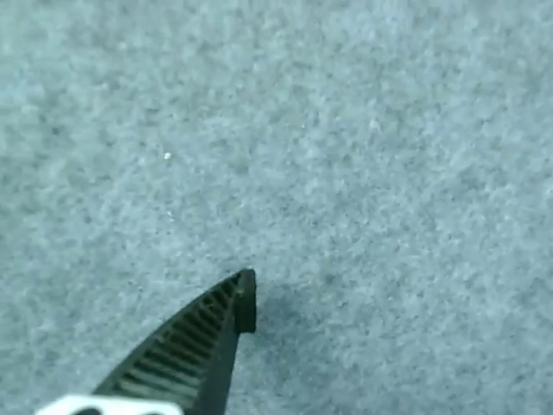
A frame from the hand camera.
In this photo, does the point at (62,259) lie less than 7 centimetres from the point the shot was taken from? Yes or no? no
How far away from the viewer does the point at (435,309) sit, in centimetres? 13.6 centimetres
What's the camera depth reading for the point at (54,284), in centimetres? 12.0 centimetres
